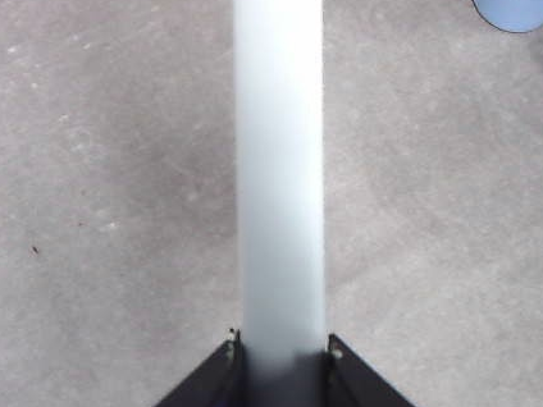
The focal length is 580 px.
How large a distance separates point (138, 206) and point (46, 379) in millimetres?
109

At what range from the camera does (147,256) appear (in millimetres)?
340

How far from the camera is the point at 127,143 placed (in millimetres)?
365

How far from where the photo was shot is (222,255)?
0.342 meters

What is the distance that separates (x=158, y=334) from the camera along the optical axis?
0.325 m

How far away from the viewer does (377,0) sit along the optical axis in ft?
1.335

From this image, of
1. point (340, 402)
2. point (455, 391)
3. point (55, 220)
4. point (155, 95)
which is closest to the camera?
point (340, 402)

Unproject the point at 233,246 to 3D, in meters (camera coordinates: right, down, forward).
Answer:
(-0.022, 0.026, 0.344)

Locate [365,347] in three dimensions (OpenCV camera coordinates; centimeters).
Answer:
(5.3, 8.2, 32.5)

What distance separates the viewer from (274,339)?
0.113 metres

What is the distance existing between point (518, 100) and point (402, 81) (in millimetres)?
76

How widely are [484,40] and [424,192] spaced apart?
121 mm

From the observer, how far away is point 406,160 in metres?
0.365

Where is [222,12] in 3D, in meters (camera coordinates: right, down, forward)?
(-0.033, -0.128, 0.400)

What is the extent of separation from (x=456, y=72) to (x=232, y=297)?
209mm

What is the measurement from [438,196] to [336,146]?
2.78 inches

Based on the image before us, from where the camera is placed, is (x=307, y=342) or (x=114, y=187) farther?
(x=114, y=187)

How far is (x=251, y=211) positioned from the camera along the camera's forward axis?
0.369ft

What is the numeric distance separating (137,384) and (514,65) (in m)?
0.312

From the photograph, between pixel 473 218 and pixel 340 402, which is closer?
pixel 340 402

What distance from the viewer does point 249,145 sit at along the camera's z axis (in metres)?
0.112

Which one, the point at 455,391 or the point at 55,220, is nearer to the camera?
the point at 455,391

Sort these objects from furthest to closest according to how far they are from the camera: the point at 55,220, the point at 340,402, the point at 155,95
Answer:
the point at 155,95
the point at 55,220
the point at 340,402
